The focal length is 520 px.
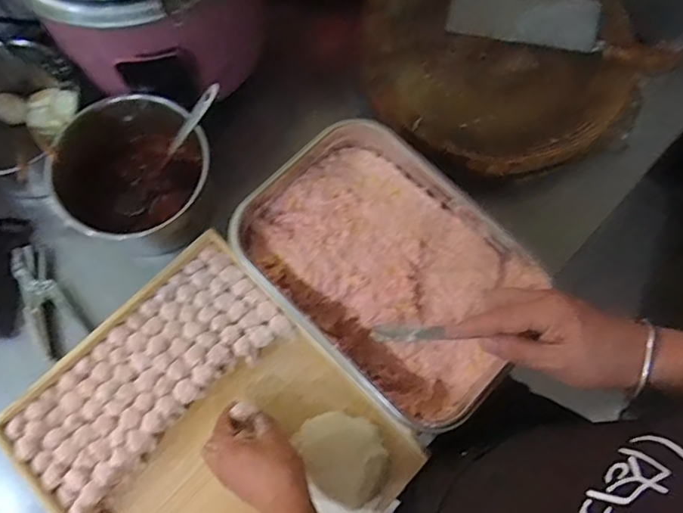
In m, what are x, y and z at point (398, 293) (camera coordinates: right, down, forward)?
(0.067, 0.044, 0.615)

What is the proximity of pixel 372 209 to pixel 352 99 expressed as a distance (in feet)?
0.85

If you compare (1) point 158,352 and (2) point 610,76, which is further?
(2) point 610,76

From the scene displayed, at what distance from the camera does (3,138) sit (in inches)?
28.21

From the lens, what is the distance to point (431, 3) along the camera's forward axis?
2.390 ft

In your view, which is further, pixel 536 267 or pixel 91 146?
pixel 91 146

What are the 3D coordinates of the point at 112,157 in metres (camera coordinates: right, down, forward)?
(-0.309, -0.133, 0.694)

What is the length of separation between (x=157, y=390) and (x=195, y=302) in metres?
0.11

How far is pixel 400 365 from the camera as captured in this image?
2.021 ft

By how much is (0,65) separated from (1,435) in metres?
0.45

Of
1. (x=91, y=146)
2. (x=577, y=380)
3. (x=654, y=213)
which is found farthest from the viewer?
(x=654, y=213)

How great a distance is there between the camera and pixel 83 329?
0.67 metres

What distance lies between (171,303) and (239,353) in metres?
0.11

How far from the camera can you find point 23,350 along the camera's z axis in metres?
0.67

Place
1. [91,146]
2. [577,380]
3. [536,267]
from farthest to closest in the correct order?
[91,146]
[536,267]
[577,380]

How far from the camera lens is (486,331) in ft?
1.48

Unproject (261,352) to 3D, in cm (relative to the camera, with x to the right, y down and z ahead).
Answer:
(-10.2, 12.1, 65.2)

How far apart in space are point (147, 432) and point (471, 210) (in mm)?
465

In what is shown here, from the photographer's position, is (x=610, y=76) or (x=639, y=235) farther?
(x=639, y=235)

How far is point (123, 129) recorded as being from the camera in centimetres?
70.4

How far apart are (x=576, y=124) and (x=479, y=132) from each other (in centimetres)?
17.0

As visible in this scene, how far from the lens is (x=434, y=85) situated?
0.70 meters

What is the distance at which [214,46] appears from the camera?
26.85 inches
